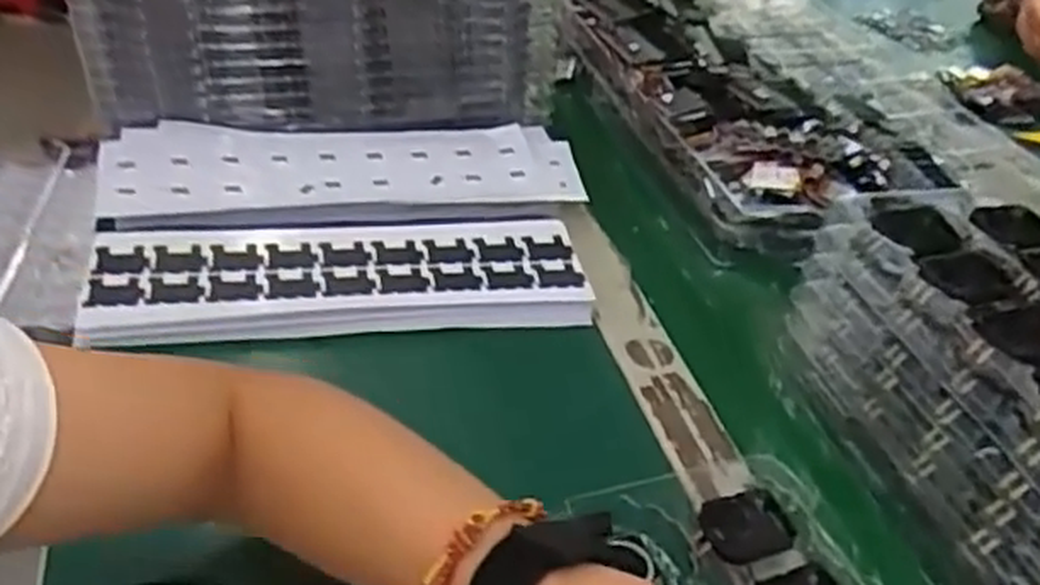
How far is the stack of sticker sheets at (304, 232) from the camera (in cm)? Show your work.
Opposite edges: (96, 223), (589, 200)
Real size ≈ 32.8 cm
Size in pixels = sqrt((589 - 96)^2 + (223 - 200)^2) = 494 px
Focal length ≈ 960 px
Distance = focal length * real size / size in pixels = 960 * 32.8 / 494 = 63.7 cm
